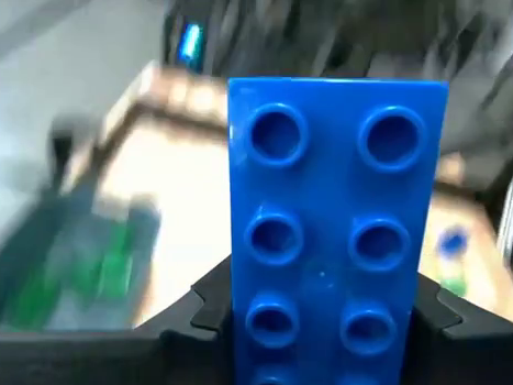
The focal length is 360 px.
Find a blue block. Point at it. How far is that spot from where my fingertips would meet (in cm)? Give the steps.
Where the fingertips would meet: pixel (301, 261), depth: about 11.0 cm
Blue block: pixel (334, 141), depth: about 5.6 cm
Forward = object depth - fingertip depth = 5.6 - 11.0 = -5.4 cm
Right of the fingertips: about 0.0 cm
Down from the fingertips: about -2.8 cm
Distance = sqrt(forward^2 + right^2 + down^2) = sqrt((-5.4)^2 + 0.0^2 + (-2.8)^2) = 6.1 cm
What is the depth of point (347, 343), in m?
0.07
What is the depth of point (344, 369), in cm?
6.9
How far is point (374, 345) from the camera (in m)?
0.07
